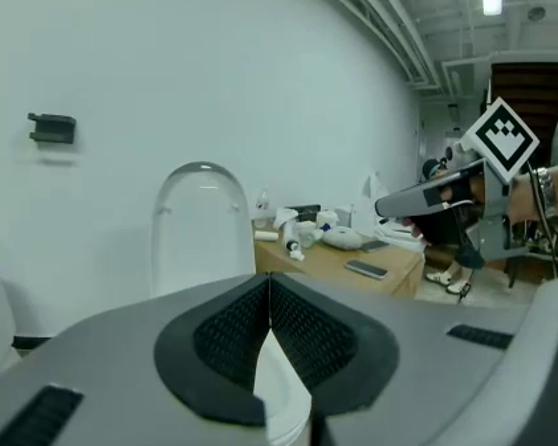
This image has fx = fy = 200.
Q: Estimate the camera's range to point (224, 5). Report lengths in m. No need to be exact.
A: I'd say 0.65 m.
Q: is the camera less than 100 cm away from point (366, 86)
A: no
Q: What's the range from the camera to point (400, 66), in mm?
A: I'd estimate 2194 mm.
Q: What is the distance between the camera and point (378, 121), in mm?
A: About 1913 mm from the camera.
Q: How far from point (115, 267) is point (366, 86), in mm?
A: approx 2444 mm
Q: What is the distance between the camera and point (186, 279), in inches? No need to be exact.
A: Depth: 28 in.
